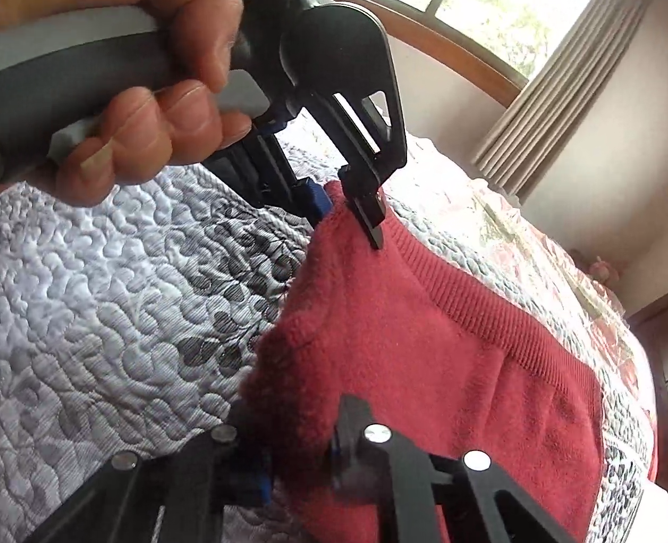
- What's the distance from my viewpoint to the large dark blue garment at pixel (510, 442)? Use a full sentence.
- There isn't a large dark blue garment in this view.
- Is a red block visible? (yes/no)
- No.
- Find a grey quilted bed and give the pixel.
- (32, 342)
